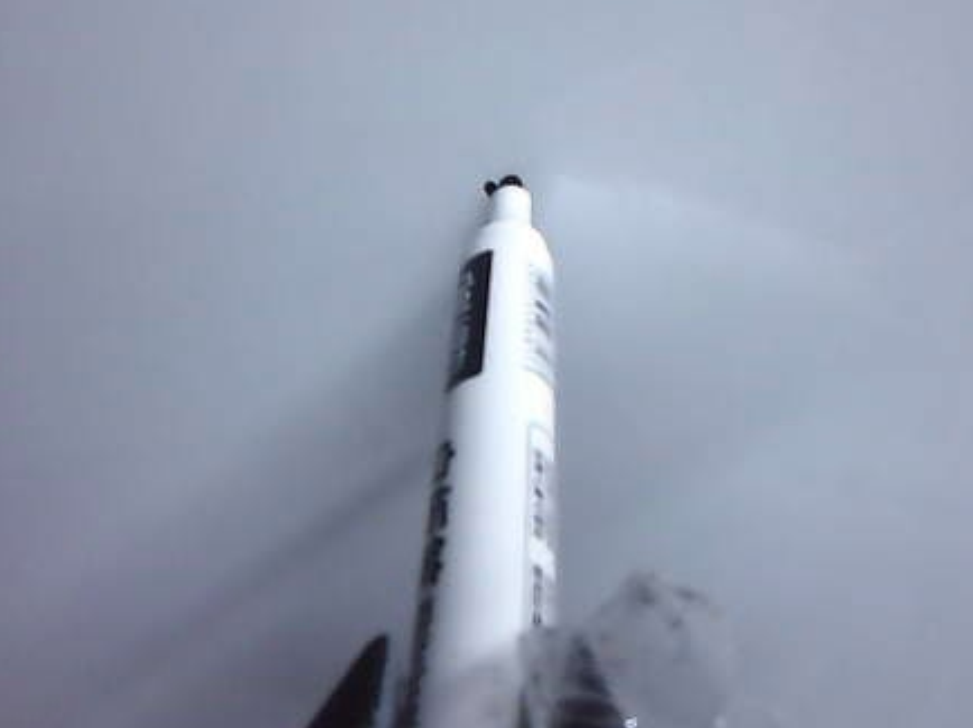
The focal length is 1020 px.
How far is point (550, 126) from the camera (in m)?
0.17
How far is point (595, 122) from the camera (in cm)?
16.8
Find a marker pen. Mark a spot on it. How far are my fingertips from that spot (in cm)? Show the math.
Where the fingertips would meet: at (482, 657), depth ≈ 9.6 cm
Marker pen: at (487, 565), depth ≈ 10.5 cm
Forward = object depth − fingertip depth = 10.5 − 9.6 = 0.9 cm
Right of the fingertips ≈ 0.0 cm
Down from the fingertips ≈ -0.6 cm
Total distance = √(forward² + right² + down²) = √(0.9² + 0.0² + (-0.6)²) = 1.1 cm
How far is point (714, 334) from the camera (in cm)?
16.8
